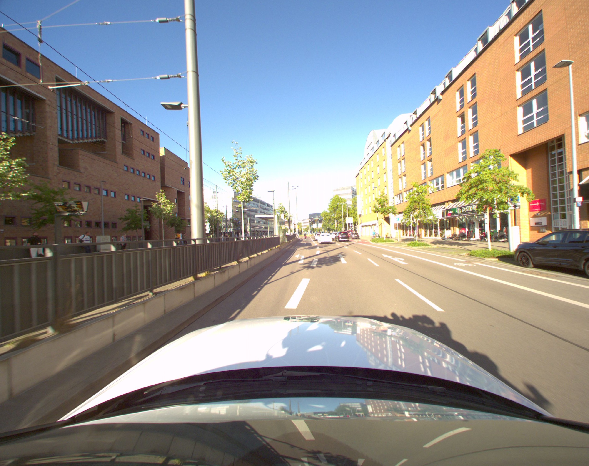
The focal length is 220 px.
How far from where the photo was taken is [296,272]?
8.66 metres

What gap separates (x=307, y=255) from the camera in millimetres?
14682

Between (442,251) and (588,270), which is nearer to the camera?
(588,270)

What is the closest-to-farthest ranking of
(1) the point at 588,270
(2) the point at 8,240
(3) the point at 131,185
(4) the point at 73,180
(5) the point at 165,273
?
(5) the point at 165,273 < (1) the point at 588,270 < (2) the point at 8,240 < (4) the point at 73,180 < (3) the point at 131,185

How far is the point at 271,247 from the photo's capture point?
1480 cm

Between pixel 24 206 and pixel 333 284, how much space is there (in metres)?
31.8

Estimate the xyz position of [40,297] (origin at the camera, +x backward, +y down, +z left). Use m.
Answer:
(-2.29, 0.67, 2.69)

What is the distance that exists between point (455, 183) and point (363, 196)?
131 feet

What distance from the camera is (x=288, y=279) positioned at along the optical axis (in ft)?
24.4

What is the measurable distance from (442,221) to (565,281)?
82.1 feet

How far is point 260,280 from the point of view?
726 cm

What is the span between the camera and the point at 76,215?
12.7 meters

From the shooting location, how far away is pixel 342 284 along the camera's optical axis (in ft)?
21.8

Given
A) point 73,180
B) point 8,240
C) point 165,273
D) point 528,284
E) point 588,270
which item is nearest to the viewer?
point 165,273

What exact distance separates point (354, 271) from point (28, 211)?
3189 cm

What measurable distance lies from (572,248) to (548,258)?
1.19 m

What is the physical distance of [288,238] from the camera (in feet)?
95.2

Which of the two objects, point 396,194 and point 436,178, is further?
point 396,194

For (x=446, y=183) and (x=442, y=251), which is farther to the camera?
(x=446, y=183)

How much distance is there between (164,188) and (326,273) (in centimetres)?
5288

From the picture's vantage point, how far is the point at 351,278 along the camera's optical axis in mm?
7392

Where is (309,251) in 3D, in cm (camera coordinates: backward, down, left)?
(-1827, 163, -93)

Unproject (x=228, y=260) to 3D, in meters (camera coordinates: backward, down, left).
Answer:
(-7.37, 0.95, 2.34)
